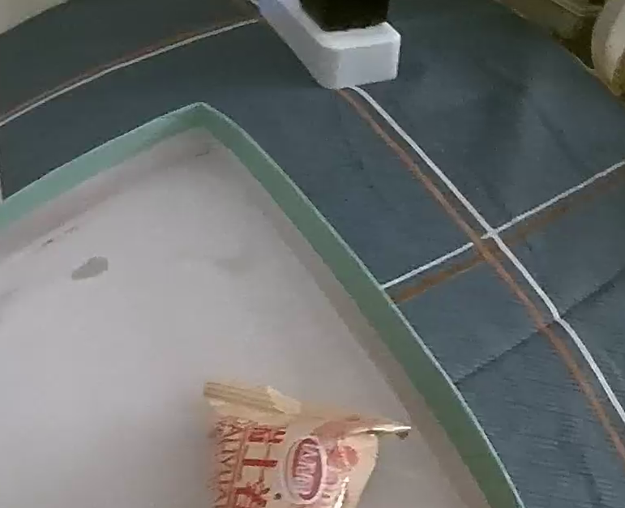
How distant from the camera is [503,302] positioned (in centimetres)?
19.8

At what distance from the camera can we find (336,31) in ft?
0.86

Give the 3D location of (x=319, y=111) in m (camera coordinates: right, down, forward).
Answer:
(0.005, -0.078, 0.263)

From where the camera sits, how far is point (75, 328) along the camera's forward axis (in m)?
0.18

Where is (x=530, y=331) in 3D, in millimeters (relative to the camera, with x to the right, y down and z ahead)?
(90, 27, 190)

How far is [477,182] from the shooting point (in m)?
0.24

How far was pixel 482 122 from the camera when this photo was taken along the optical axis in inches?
10.37

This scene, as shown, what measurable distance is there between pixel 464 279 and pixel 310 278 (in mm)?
65

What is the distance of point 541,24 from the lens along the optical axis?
0.35 metres

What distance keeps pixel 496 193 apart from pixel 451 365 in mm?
97

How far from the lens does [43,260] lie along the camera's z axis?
0.20 m

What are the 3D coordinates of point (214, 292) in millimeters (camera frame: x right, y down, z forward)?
(-39, 15, 195)

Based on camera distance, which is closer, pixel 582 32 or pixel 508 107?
pixel 508 107

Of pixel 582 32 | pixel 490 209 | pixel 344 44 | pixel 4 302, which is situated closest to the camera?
pixel 4 302

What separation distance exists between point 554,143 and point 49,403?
285 millimetres

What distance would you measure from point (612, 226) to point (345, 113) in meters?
0.15

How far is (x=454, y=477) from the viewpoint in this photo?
0.498 ft

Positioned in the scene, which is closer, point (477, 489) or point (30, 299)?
point (477, 489)

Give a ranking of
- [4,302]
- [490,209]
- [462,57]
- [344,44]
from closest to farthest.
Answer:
[4,302], [490,209], [344,44], [462,57]

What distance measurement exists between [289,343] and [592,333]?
13.1 cm

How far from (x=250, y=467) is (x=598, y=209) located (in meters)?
0.22

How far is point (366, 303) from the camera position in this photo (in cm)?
17.4

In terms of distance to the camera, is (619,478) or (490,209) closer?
(619,478)
